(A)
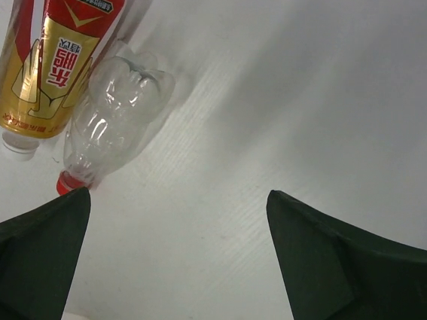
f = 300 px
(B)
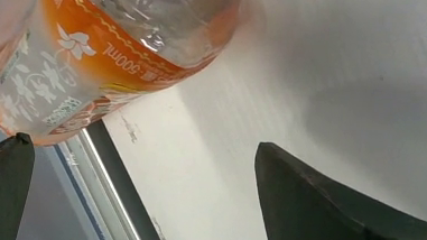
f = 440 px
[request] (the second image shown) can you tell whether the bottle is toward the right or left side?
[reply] left
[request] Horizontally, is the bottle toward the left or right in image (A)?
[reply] left
